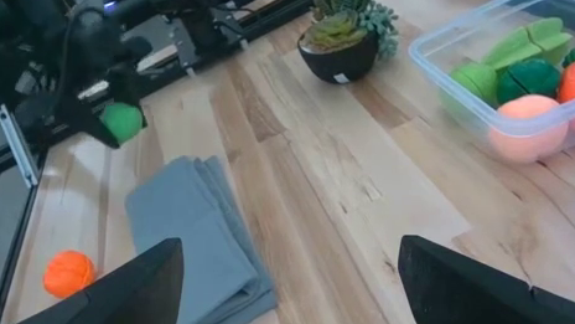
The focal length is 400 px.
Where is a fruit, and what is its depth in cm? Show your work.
Pixel: (120, 121)
Endpoints: (111, 104), (135, 134)
Apparent size = sqrt((135 - 111)^2 + (134 - 104)^2) = 38 px
Actual size ≈ 4.6 cm
Distance = focal length * actual size / apparent size = 400 * 4.6 / 38 = 48.4 cm
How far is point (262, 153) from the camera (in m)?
0.495
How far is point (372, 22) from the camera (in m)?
0.476
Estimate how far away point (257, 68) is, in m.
0.649
